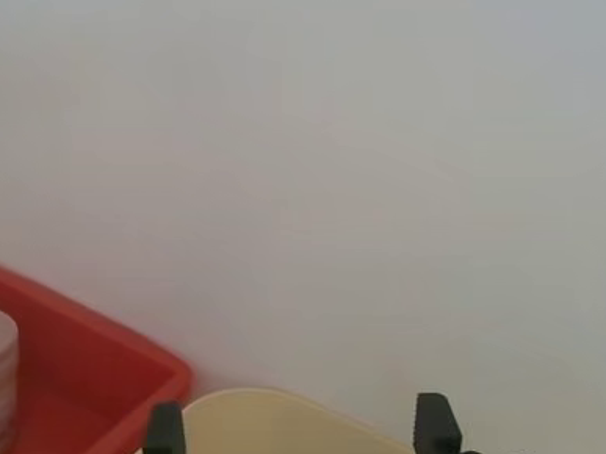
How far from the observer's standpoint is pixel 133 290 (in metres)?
0.367

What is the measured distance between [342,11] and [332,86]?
0.103 feet

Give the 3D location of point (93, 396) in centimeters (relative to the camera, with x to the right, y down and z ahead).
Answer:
(-13.3, 10.7, 37.5)

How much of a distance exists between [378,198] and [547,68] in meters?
0.089

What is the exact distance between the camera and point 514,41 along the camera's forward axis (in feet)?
0.825

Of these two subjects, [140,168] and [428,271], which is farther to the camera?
[140,168]

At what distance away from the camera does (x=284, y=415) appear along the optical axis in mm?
335

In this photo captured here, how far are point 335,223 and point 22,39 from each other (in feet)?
0.665

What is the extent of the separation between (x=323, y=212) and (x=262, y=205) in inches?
1.31

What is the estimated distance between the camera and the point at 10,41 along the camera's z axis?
0.346m

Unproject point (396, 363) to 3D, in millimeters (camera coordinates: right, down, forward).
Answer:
(49, 71, 317)

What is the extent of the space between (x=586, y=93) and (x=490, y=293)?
0.309 ft

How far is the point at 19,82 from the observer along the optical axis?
0.352 metres

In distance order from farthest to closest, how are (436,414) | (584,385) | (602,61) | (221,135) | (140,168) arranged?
(140,168) → (221,135) → (584,385) → (602,61) → (436,414)

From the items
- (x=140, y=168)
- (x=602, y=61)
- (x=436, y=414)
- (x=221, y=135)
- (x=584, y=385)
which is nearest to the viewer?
(x=436, y=414)

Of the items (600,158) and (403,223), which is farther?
(403,223)

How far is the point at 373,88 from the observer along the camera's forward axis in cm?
27.8

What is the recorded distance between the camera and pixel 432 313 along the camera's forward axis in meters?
0.301

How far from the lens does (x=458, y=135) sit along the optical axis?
271mm

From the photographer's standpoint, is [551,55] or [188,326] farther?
[188,326]

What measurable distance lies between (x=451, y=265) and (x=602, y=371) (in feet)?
0.269

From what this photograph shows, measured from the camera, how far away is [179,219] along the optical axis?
34.0 centimetres

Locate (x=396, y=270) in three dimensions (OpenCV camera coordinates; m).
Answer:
(0.045, 0.021, 0.301)
